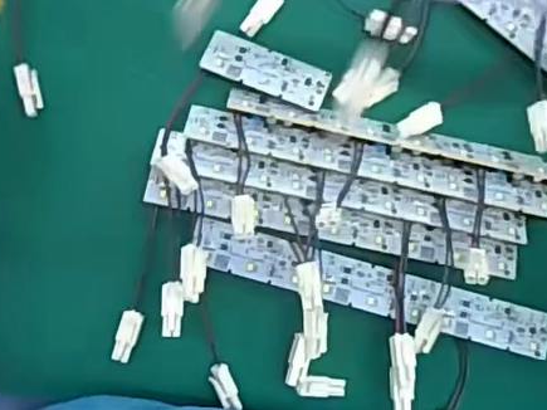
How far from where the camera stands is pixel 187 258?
0.327m

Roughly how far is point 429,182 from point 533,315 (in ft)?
0.302

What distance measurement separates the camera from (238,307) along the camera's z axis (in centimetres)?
36.4

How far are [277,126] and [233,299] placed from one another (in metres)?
0.092

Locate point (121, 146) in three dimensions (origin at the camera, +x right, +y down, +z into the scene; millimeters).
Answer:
(-84, -32, 387)

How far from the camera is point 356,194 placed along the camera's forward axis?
361 millimetres

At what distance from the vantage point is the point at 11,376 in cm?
35.8

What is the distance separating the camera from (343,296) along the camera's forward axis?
36.8cm

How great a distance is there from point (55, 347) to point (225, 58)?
175 mm

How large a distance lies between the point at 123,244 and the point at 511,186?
20.7cm

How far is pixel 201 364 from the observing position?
0.369m

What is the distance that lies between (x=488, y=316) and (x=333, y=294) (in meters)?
0.083

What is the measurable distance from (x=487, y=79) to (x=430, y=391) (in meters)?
0.167

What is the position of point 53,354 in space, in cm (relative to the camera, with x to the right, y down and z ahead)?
(-11.5, 7.8, 36.8)

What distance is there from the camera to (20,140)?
0.357 m

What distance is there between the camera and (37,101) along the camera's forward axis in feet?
1.182

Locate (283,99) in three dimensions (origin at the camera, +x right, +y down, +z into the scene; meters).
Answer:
(0.005, -0.053, 0.357)

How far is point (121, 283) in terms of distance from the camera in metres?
0.386
